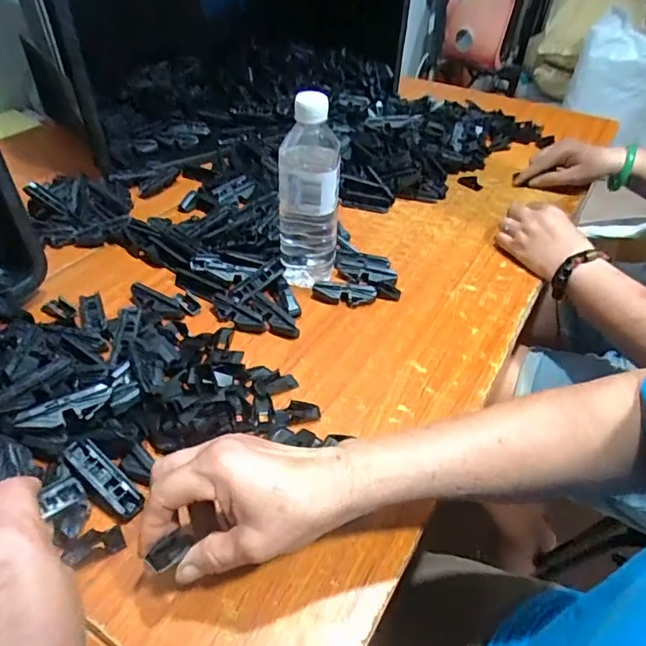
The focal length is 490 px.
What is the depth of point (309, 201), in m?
0.504
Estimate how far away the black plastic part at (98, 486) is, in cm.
38.2
